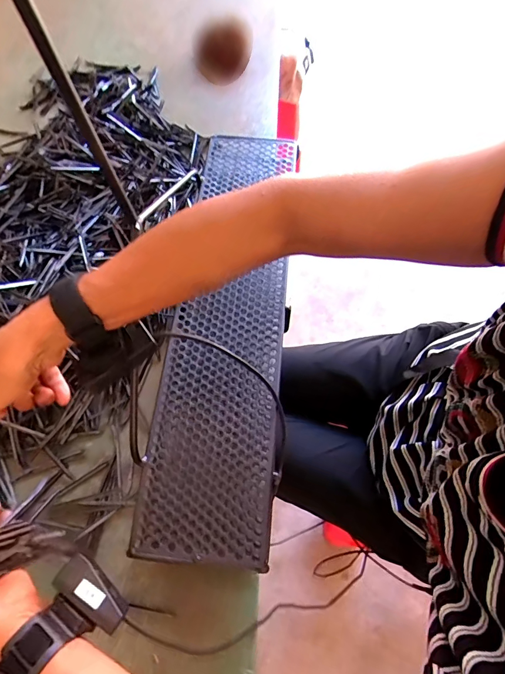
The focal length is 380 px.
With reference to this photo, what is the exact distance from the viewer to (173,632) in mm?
422

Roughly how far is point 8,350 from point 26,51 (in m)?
0.79

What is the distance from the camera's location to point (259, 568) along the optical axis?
1.241 ft

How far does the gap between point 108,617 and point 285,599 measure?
0.73 meters

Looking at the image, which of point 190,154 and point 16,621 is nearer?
point 16,621

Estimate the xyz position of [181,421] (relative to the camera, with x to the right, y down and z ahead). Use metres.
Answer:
(-0.081, 0.096, 0.432)

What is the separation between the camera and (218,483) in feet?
1.35

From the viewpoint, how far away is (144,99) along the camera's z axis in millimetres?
693

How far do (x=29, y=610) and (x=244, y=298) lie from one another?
0.38 meters

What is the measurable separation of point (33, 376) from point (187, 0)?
867mm

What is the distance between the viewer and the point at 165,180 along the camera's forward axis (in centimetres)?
62.7

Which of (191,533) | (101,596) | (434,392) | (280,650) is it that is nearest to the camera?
(101,596)

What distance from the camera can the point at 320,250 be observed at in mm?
302

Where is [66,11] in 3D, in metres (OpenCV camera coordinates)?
(-0.391, -0.681, 0.794)

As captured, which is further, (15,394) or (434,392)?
(434,392)

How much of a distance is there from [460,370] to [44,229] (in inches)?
21.56

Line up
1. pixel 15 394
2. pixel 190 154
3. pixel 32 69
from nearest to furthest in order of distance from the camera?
pixel 15 394, pixel 190 154, pixel 32 69

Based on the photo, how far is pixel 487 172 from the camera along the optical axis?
0.22 metres

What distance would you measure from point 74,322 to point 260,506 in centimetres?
26.5

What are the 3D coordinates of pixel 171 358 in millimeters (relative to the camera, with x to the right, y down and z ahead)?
(-99, 26, 466)

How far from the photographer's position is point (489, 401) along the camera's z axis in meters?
0.26

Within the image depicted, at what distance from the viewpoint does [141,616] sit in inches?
16.90
